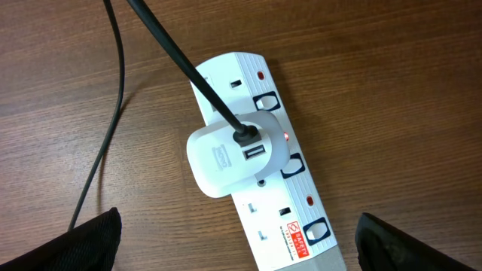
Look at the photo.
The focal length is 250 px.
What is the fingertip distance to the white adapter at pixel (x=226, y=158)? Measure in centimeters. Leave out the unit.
7.0

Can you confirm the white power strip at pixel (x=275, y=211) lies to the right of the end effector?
Yes.

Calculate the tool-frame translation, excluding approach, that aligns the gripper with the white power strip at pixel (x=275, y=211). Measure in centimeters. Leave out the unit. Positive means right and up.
2.8, -6.2

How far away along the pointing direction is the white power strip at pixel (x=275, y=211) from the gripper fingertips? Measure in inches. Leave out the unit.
3.0

